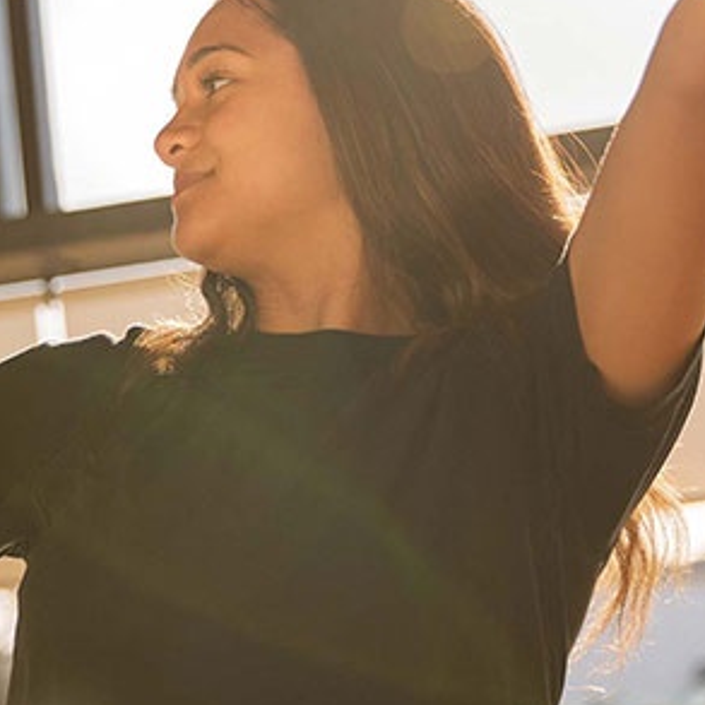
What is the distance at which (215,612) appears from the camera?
1.05 metres

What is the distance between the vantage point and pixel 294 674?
3.35 feet

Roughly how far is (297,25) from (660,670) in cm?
269

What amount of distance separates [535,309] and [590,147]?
255cm

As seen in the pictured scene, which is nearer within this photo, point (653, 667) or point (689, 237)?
point (689, 237)

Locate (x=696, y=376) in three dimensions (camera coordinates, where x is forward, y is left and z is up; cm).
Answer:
(111, -17, -1)

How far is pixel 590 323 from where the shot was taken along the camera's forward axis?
3.50 feet

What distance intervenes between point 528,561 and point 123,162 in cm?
315

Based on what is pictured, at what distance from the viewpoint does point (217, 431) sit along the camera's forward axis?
44.0 inches

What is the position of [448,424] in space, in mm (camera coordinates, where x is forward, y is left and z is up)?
(1082, -48, -35)

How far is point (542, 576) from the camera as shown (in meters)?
1.08

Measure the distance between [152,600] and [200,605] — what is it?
2 cm

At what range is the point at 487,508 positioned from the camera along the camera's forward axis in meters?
1.06

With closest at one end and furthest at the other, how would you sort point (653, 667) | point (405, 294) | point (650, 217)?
point (650, 217), point (405, 294), point (653, 667)

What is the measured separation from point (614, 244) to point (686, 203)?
1.7 inches

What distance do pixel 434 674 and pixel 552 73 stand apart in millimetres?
2940

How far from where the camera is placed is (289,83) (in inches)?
48.0

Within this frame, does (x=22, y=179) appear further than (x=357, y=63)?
Yes

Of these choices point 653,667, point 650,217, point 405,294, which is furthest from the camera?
point 653,667

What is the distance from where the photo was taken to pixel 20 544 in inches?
45.6

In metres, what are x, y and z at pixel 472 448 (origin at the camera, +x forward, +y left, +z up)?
(1.07, -0.06, -0.05)

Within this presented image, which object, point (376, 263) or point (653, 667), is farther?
point (653, 667)

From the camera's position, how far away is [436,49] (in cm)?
124
